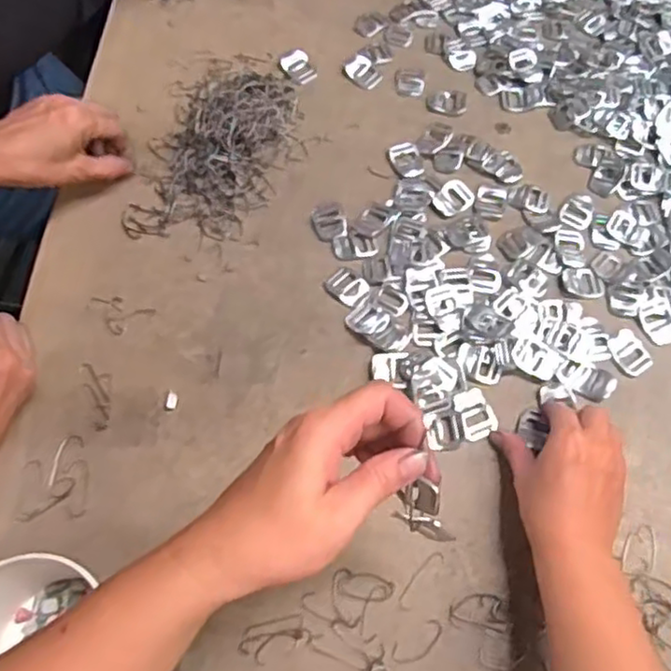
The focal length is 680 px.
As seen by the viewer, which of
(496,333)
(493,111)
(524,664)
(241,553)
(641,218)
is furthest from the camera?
(493,111)

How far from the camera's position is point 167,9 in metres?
0.737

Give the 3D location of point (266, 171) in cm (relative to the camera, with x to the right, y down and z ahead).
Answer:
(-6.2, -15.4, 64.0)

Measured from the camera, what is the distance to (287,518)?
11.90 inches

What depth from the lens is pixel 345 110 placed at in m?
0.669

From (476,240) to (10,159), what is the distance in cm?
38.3

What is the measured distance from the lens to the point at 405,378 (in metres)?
0.550

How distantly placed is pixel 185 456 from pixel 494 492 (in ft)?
0.766

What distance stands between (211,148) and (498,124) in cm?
27.8

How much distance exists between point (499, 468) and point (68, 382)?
1.115 ft

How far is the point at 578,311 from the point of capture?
56.3 centimetres

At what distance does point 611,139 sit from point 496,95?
12.5 centimetres

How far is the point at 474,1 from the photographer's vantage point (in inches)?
28.49

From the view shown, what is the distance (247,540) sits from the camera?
0.303 m

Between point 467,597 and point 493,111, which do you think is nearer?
point 467,597

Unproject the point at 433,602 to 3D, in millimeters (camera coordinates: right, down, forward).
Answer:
(70, 186, 477)

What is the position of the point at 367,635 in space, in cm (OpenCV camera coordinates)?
(2.4, 20.4, 47.1)

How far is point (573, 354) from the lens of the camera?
1.777 ft

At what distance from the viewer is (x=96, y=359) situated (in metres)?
0.566

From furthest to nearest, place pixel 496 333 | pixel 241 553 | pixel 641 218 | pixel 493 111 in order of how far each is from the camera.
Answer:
pixel 493 111
pixel 641 218
pixel 496 333
pixel 241 553

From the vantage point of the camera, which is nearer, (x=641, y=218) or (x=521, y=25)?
(x=641, y=218)

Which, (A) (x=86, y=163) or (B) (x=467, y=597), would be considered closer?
(B) (x=467, y=597)

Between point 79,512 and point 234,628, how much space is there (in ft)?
0.453
